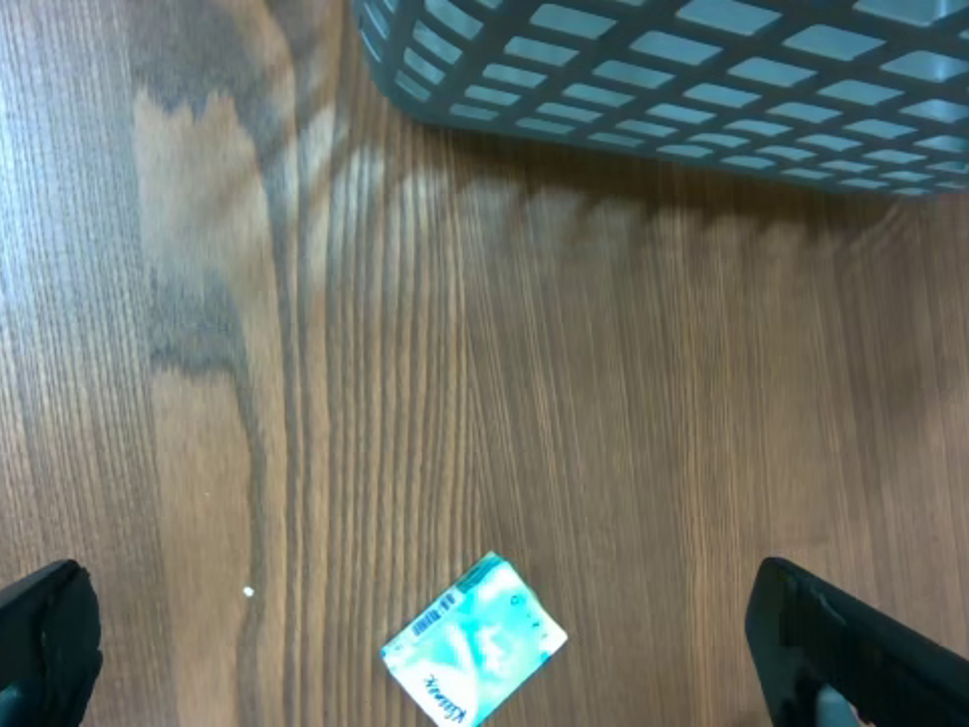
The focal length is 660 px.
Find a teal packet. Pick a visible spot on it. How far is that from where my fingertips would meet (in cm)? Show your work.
Where the fingertips would meet: pixel (417, 597), depth ~ 9.5 cm
Teal packet: pixel (483, 639), depth ~ 30.7 cm
Ahead = object depth - fingertip depth = 30.7 - 9.5 = 21.2 cm
Right of the fingertips ~ 2.9 cm
Down from the fingertips ~ 9.5 cm
Straight-line distance = sqrt(ahead**2 + right**2 + down**2) = sqrt(21.2**2 + 2.9**2 + 9.5**2) = 23.4 cm
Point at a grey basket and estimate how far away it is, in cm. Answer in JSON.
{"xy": [895, 97], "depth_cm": 21.9}
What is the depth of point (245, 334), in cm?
30.7
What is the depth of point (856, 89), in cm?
21.4
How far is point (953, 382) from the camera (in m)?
0.421
